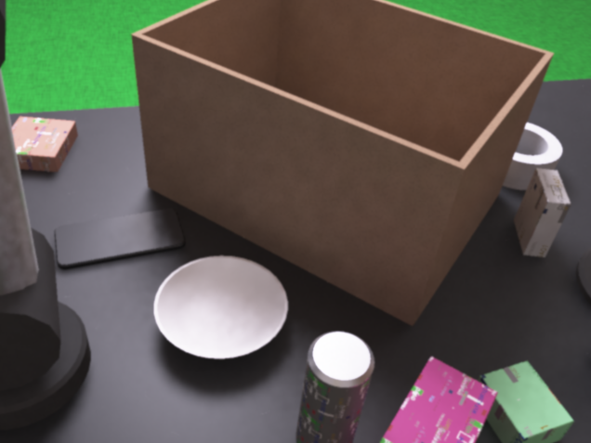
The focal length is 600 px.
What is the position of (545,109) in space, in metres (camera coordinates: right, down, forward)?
(0.444, -0.200, 1.070)

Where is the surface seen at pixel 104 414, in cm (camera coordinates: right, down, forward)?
(-18.0, 18.2, 56.7)

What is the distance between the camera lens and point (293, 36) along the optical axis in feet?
3.00

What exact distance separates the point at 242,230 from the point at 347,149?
0.22 meters

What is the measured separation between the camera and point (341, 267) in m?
0.69

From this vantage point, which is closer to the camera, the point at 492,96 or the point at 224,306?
the point at 224,306

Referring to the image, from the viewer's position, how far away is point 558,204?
720 millimetres

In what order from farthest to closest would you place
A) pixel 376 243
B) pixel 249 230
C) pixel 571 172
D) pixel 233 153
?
pixel 571 172
pixel 249 230
pixel 233 153
pixel 376 243

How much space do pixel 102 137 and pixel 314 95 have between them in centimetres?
33.2

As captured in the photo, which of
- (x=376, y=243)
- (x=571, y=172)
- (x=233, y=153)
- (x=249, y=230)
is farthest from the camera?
(x=571, y=172)

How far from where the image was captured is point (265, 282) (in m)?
0.68

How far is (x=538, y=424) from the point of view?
554 millimetres

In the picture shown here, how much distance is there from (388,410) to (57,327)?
32.1cm

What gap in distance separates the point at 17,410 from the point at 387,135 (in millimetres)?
415

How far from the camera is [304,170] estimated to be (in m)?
0.64

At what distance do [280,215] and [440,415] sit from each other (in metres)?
0.29

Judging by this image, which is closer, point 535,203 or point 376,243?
point 376,243

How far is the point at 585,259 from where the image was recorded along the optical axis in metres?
0.75

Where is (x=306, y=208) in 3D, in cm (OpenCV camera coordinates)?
(1.2, -1.5, 66.9)

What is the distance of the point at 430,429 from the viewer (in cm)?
49.6

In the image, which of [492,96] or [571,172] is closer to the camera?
[492,96]

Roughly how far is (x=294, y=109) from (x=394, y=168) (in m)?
0.12

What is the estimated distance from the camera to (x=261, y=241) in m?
0.75
